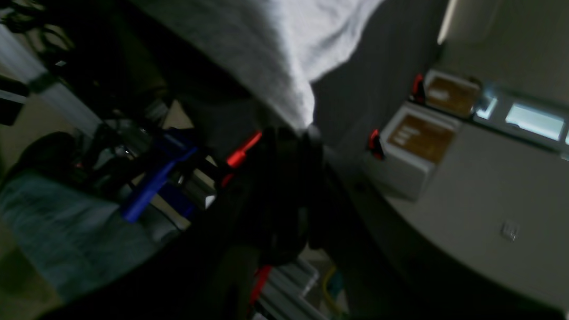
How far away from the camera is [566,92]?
722 millimetres

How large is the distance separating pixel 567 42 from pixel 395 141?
1.467 meters

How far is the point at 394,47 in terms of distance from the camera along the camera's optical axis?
561 millimetres

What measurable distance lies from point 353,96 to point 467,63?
1.845ft

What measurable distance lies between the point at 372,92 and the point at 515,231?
1867 mm

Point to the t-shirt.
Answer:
[285, 29]

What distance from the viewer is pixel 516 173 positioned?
1.906m

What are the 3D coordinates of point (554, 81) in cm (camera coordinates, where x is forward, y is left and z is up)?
(72.3, -72.0, 21.0)

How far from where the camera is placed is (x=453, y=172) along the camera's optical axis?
79.87 inches

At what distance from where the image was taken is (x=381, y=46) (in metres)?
0.506

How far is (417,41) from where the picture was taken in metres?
0.657

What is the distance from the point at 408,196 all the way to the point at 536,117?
4.457 ft

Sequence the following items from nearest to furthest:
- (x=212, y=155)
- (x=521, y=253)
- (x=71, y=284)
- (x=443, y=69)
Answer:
1. (x=212, y=155)
2. (x=71, y=284)
3. (x=443, y=69)
4. (x=521, y=253)

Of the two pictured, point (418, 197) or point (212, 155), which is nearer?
point (212, 155)

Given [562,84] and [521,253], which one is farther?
[521,253]

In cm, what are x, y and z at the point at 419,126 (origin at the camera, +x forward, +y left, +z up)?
(213.4, -102.8, 25.6)

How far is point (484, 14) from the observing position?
0.732 m

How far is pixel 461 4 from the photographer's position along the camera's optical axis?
751 millimetres
